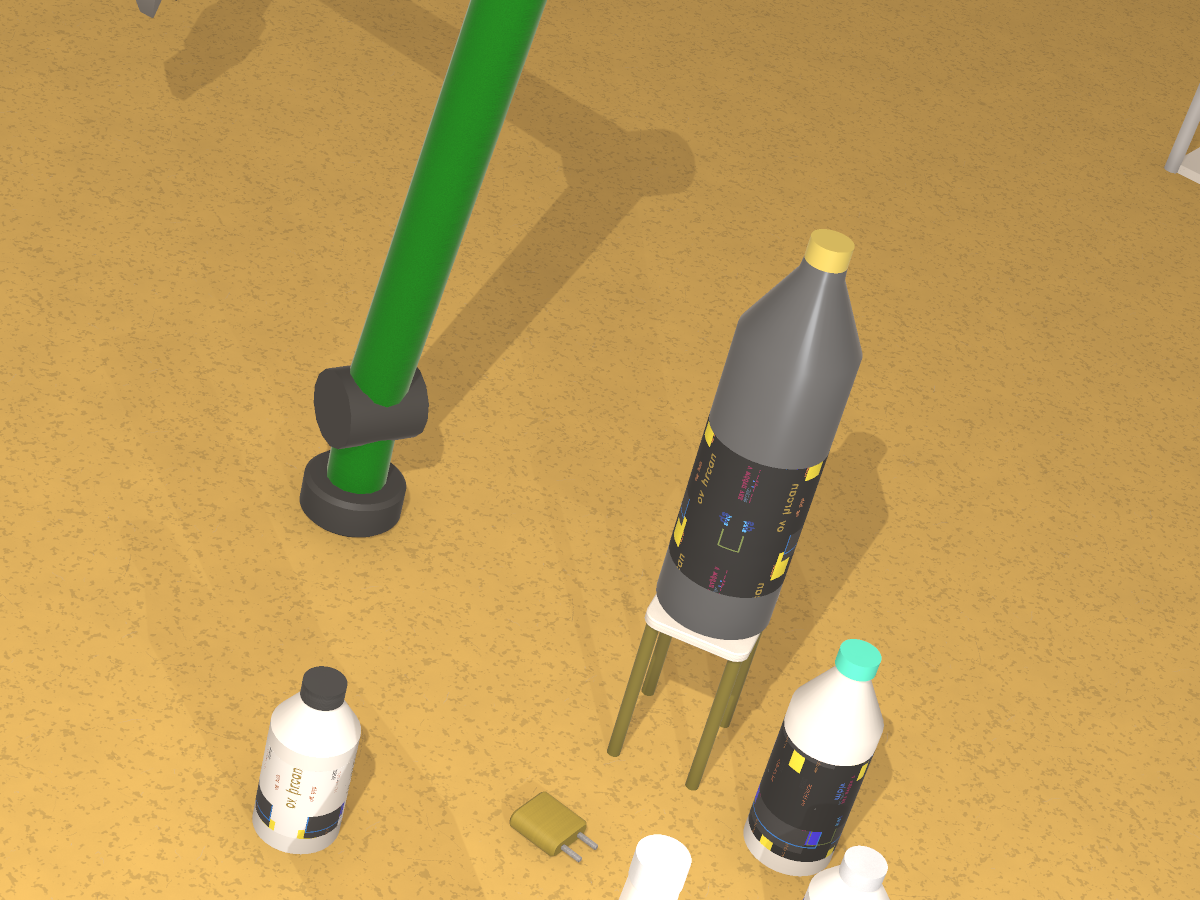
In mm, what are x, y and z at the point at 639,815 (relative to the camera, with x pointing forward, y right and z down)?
(1587, 29, 271)

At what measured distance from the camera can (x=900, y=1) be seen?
3086mm

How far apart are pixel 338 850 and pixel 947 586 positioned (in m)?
0.671

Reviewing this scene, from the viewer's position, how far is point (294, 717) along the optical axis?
1.431 m

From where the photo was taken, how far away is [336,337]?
6.639 feet

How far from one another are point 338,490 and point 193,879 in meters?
0.422

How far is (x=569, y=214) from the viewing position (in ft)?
7.641

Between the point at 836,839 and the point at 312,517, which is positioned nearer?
the point at 836,839

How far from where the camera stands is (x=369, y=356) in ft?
5.549

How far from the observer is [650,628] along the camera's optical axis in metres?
1.563

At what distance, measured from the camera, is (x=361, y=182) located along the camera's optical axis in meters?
2.281

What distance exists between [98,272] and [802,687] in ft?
2.814

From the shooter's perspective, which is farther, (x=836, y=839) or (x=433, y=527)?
(x=433, y=527)

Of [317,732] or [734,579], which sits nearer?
[317,732]

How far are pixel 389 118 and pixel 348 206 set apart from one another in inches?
8.75

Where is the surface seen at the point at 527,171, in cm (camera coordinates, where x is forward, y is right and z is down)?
(238.9, -8.1, -31.0)

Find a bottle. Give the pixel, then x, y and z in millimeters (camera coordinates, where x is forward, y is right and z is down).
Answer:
(307, 765), at (1432, -195, 211)

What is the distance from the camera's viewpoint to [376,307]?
166.6 cm
